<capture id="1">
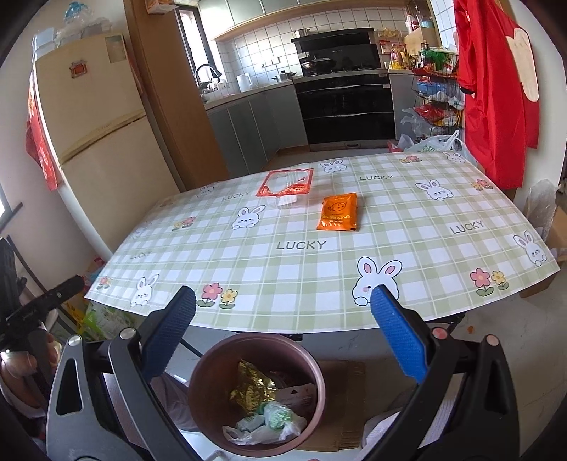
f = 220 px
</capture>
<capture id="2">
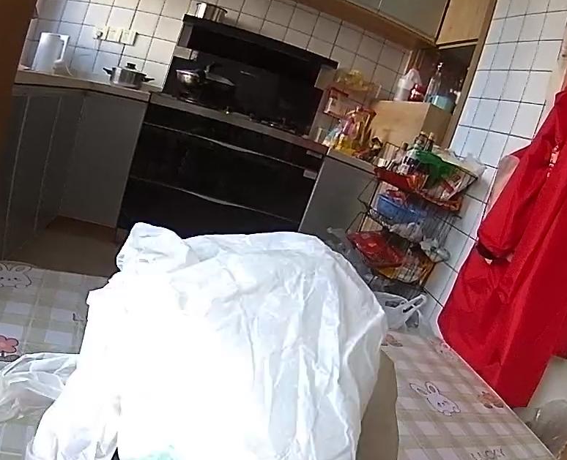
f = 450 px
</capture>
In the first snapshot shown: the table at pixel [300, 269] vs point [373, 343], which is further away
point [373, 343]
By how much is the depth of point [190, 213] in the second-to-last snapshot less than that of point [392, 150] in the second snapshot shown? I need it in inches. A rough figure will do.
66
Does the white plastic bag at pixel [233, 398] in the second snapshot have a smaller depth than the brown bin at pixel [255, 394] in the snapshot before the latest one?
yes
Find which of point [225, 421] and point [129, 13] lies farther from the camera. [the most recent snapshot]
point [129, 13]
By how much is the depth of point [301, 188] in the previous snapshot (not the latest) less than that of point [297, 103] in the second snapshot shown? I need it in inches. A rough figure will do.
86
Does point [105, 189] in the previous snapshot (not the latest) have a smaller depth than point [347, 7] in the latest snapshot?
yes
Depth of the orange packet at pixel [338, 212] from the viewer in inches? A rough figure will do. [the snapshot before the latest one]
18
